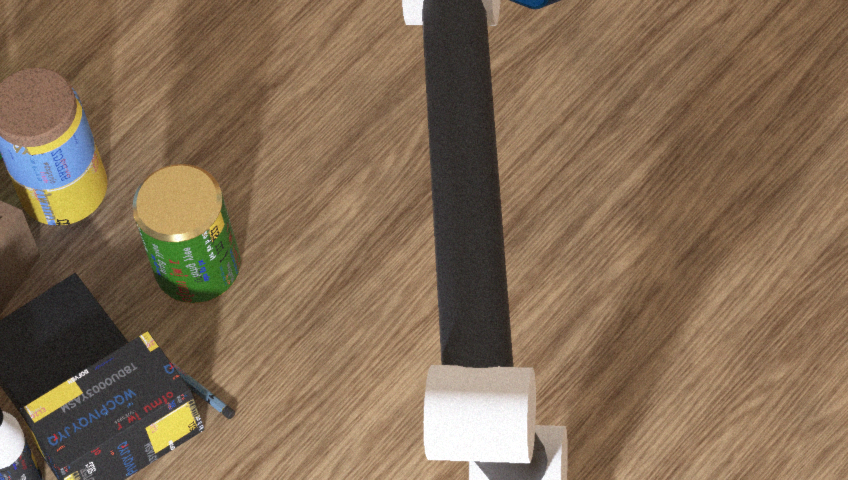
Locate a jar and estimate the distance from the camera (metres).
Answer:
(49, 147), 2.561 metres

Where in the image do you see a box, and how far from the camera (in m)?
[114, 415], 2.484 m

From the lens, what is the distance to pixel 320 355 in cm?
257.6

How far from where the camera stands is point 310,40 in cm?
273.8

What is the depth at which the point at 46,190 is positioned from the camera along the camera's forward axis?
2610 mm

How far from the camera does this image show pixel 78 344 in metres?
2.561

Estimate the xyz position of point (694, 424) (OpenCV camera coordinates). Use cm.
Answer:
(21.8, 14.9, 251.0)

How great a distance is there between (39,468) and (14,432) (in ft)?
0.277

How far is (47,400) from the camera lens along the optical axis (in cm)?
249.7

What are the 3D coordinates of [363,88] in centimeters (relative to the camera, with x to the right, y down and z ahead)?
(-5.3, -13.2, 270.7)

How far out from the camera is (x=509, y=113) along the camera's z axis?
2679 millimetres

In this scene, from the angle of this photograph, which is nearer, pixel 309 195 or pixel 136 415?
pixel 136 415

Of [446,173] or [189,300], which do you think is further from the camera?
[189,300]

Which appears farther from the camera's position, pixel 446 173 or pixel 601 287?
pixel 601 287

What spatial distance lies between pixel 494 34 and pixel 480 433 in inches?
30.06

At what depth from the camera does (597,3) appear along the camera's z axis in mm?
2728

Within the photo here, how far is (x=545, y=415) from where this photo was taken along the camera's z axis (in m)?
2.527

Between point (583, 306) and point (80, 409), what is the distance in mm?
423

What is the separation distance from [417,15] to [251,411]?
1.345 feet
